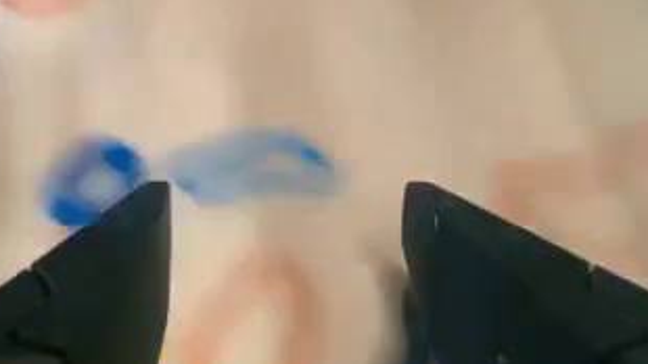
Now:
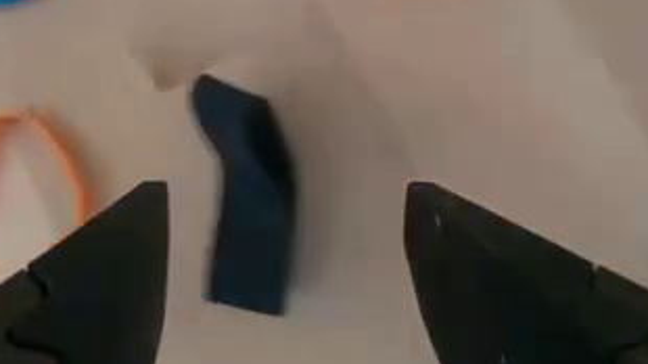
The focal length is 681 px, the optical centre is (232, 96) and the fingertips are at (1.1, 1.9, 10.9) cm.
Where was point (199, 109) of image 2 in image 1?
[387, 286]
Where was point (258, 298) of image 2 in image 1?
out of view
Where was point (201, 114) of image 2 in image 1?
[388, 289]
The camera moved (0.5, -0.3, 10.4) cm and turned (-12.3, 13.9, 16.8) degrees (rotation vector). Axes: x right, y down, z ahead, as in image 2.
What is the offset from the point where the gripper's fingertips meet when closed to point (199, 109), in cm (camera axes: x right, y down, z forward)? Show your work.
In image 1: (387, 286)
Lens distortion: too large to triangulate
Depth ≈ 16.6 cm
Right of the camera = (x − centre x) × depth ÷ focal length = (199 − 232) × 16.6 ÷ 681 = -0.8 cm
Down from the camera = (y − centre y) × depth ÷ focal length = (109 − 96) × 16.6 ÷ 681 = 0.3 cm
From the fingertips = (right, down, depth) − fingertips = (-0.8, 0.3, 16.6) − (1.1, 1.9, 10.9) = (-1.9, -1.6, 5.7) cm
Between the fingers? no
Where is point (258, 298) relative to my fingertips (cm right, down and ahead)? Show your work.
In image 1: out of view, so can't triangulate
Depth ≈ 16.4 cm
Right of the camera = (x − centre x) × depth ÷ focal length = (258 − 232) × 16.4 ÷ 681 = 0.6 cm
Down from the camera = (y − centre y) × depth ÷ focal length = (298 − 96) × 16.4 ÷ 681 = 4.9 cm
From the fingertips = (right, down, depth) − fingertips = (0.6, 4.9, 16.4) − (1.1, 1.9, 10.9) = (-0.5, 3.0, 5.5) cm
Between the fingers? no
